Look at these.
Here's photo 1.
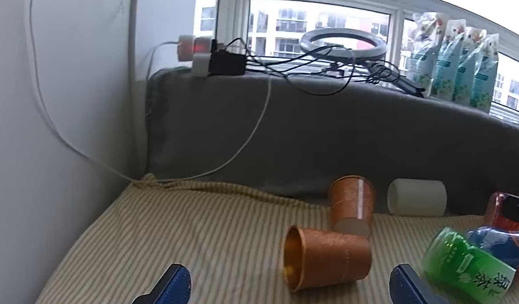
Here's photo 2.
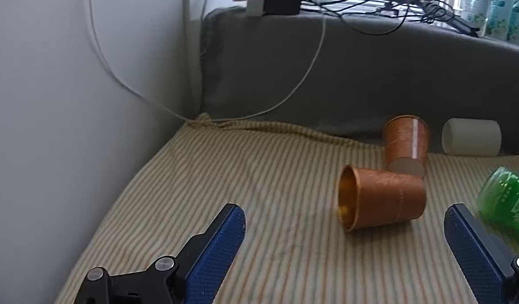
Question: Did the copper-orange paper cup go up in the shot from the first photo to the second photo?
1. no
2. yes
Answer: 2

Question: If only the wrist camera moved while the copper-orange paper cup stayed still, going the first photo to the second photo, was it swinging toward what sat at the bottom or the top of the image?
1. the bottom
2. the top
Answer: 1

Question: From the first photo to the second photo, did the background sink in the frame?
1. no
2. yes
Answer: 1

